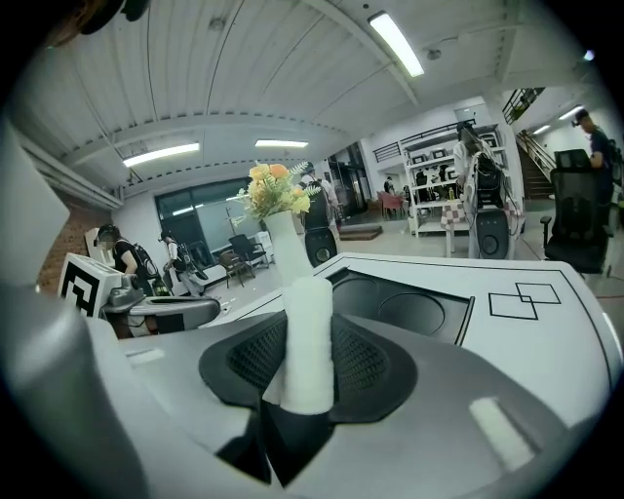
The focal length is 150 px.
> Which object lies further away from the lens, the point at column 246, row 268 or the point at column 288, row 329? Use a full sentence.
Of the point at column 246, row 268 and the point at column 288, row 329, the one sitting further away is the point at column 246, row 268.
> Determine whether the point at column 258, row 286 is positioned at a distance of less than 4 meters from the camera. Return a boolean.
true
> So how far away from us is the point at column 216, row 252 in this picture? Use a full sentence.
The image puts the point at column 216, row 252 at a depth of 3.47 meters.
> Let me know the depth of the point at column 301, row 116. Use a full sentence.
The z-distance from the camera to the point at column 301, row 116 is 2.34 meters.
